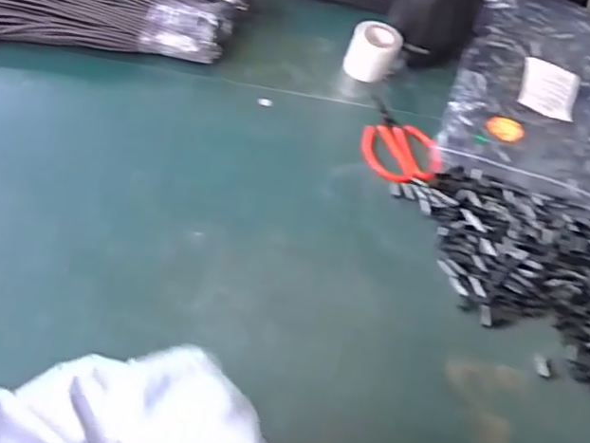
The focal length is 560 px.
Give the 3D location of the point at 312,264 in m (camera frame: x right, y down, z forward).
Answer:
(0.013, 0.036, 0.530)

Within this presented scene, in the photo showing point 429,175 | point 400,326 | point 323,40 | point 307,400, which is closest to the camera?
point 307,400

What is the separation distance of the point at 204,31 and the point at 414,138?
10.12 inches

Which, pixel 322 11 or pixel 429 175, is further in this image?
pixel 322 11

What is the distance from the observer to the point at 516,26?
697mm

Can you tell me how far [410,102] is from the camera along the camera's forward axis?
686mm

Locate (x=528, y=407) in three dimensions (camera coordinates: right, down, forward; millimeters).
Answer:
(179, 143, 511)

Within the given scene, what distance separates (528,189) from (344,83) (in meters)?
0.220

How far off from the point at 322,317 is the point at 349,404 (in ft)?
0.229

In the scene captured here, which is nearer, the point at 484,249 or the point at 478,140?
the point at 484,249

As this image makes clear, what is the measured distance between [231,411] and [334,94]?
16.74 inches

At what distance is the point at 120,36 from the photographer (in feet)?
1.929

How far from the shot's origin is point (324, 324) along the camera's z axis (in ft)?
1.667

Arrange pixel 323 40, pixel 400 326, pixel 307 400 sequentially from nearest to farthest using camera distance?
pixel 307 400 → pixel 400 326 → pixel 323 40

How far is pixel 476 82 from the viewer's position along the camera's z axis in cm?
66.8

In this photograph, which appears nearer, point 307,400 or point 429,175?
point 307,400

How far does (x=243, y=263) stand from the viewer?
1.701 ft

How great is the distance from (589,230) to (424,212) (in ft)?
0.541

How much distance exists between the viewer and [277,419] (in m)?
0.465

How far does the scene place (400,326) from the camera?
1.727 feet

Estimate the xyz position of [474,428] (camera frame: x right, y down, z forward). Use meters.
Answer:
(0.134, 0.156, 0.495)

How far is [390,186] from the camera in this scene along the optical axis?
1.956ft

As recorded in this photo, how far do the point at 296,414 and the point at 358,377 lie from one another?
2.40 inches
